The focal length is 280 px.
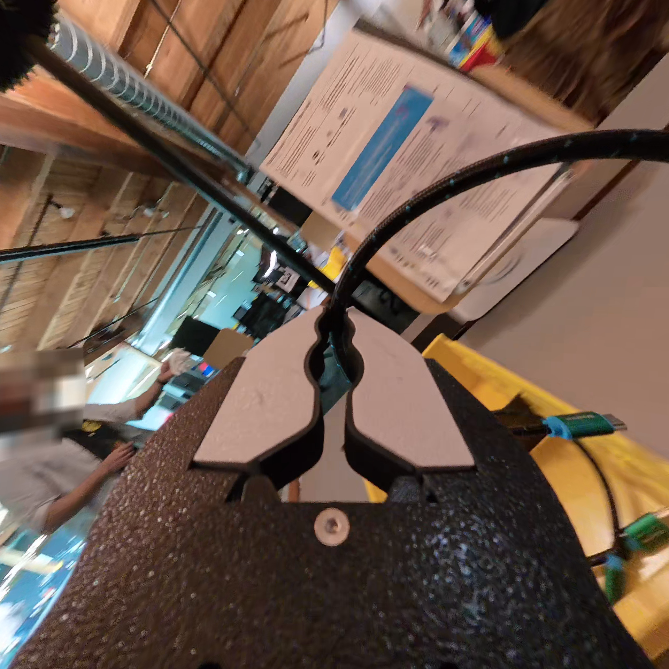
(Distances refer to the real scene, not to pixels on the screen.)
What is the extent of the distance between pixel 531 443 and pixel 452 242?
0.985 ft

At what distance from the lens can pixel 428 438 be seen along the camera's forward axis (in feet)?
0.224

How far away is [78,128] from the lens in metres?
2.232

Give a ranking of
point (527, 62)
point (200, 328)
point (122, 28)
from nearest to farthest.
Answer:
point (527, 62), point (200, 328), point (122, 28)

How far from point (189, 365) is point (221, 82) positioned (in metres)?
4.830

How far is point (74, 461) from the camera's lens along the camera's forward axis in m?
1.349

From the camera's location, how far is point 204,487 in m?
0.058

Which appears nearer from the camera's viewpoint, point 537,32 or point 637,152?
point 637,152

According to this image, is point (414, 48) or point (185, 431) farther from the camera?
point (414, 48)

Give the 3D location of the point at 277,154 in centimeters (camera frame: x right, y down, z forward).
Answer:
(-10.9, -34.6, 54.1)

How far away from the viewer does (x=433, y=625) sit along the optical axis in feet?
0.128

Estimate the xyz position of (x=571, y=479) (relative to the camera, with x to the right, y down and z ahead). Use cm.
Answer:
(23.7, 14.5, 28.0)

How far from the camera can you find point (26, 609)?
3.713 meters

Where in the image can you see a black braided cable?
(452, 181)

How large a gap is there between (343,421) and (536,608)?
2.242 feet

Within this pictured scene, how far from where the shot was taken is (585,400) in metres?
0.311

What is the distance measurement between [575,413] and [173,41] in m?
4.911

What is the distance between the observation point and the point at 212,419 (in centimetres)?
7.3
